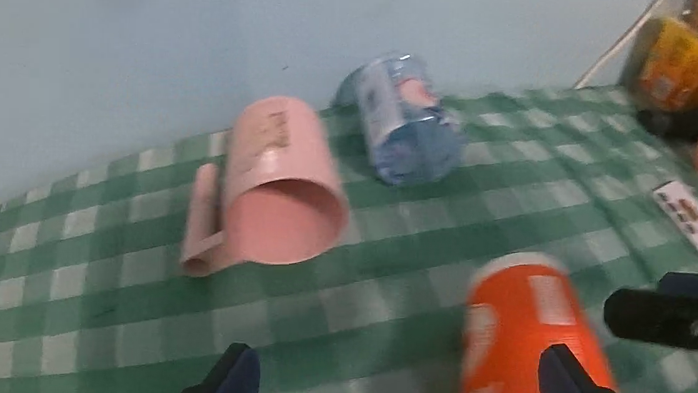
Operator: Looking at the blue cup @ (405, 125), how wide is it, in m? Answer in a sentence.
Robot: The true width of the blue cup @ (405, 125) is 0.062 metres.
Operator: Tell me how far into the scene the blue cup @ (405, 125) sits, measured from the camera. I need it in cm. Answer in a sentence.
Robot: The range from the camera to the blue cup @ (405, 125) is 24.8 centimetres.
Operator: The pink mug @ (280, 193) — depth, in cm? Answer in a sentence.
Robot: The depth of the pink mug @ (280, 193) is 26.8 centimetres.
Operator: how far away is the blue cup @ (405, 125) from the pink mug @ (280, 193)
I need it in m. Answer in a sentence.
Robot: A string stretched from the pink mug @ (280, 193) to the blue cup @ (405, 125) would measure 0.101 metres.
